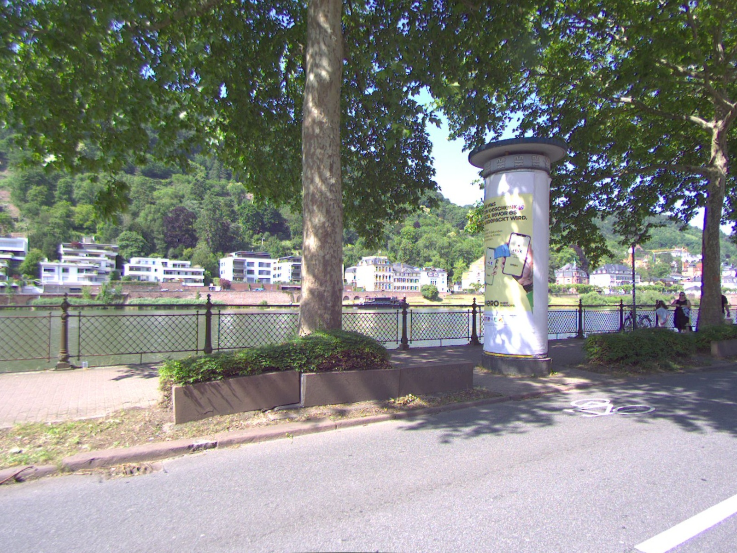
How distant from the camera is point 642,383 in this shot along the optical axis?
8057 millimetres

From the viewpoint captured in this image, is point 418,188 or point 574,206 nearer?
point 418,188

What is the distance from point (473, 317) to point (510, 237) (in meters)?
4.81

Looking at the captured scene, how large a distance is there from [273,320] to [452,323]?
5.35m

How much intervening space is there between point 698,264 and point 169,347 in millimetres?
15014

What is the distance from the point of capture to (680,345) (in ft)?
36.3

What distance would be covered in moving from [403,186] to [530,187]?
6021 mm

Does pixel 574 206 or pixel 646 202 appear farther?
pixel 646 202

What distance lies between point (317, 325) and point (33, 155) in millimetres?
4679

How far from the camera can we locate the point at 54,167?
25.2ft

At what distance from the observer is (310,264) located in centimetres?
679

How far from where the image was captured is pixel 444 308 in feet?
41.4

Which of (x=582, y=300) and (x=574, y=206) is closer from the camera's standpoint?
(x=582, y=300)

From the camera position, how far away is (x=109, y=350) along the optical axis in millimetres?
8102

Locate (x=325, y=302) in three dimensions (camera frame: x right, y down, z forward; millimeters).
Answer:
(-652, 387, 6825)

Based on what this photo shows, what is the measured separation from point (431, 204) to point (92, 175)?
985 centimetres

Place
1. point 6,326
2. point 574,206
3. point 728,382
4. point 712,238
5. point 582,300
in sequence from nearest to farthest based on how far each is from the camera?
point 6,326
point 728,382
point 712,238
point 582,300
point 574,206

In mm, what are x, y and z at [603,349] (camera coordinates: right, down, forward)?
(4868, 1461, 9649)

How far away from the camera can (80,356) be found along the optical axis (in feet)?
25.7

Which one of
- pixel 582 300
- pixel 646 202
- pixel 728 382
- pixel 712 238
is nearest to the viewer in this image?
pixel 728 382

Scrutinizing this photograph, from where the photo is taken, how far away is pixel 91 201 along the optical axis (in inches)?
284

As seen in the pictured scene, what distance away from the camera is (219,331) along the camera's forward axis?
921 centimetres

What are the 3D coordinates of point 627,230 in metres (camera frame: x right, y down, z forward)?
(10.60, -1.82, 19.13)
